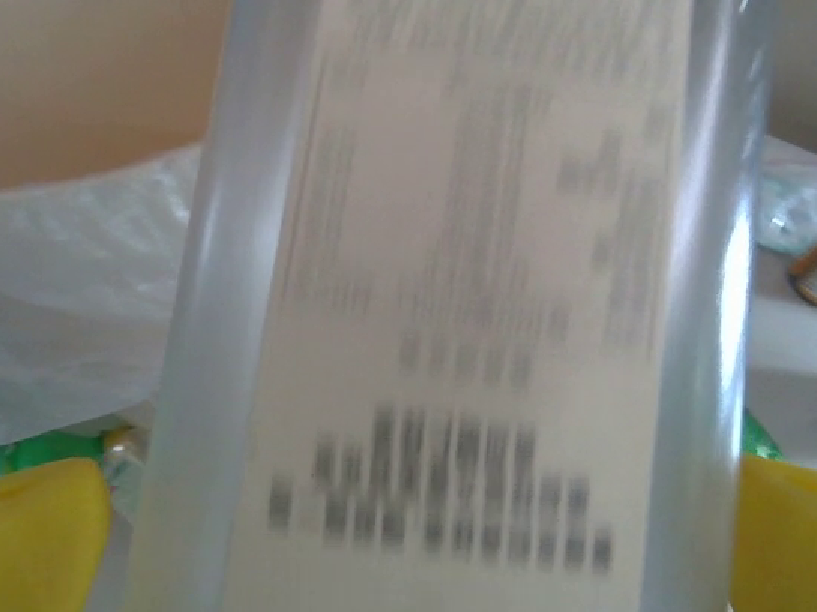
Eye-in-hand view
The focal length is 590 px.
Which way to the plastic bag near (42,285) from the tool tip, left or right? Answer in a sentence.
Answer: That's left.
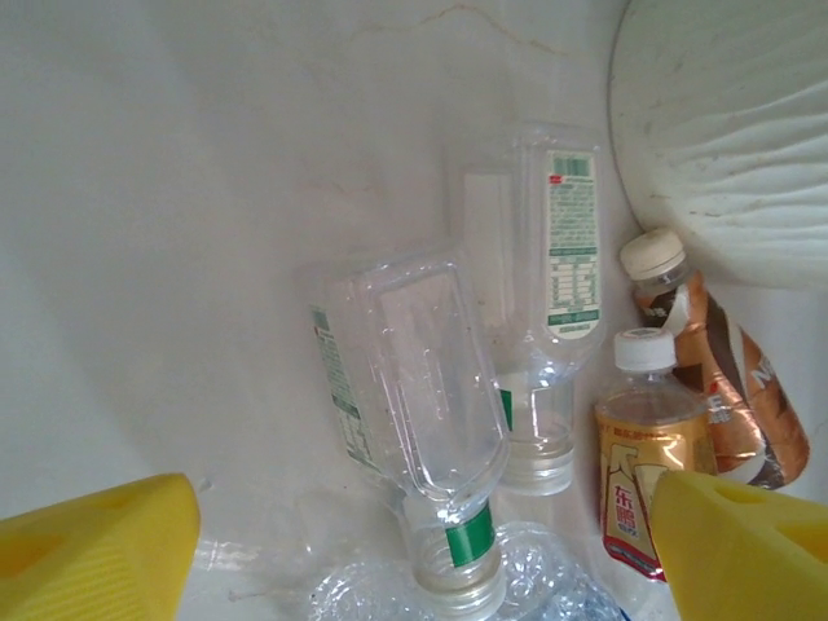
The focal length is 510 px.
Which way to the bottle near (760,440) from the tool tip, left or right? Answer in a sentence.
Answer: That's right.
